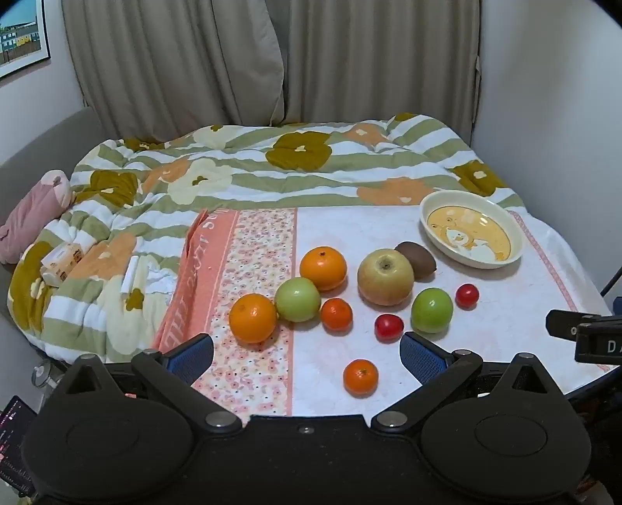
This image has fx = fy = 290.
<question>What's the z-distance of the small mandarin @ (x=360, y=377) from the camera (meters)?</question>
<answer>0.272 m</answer>
<question>the depth at point (x=153, y=101) (meters)?</question>
<answer>1.209 m</answer>
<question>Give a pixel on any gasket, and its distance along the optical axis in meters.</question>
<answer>I don't see any gasket in this image.</answer>
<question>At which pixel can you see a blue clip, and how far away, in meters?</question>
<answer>I don't see the blue clip anywhere in the frame.</answer>
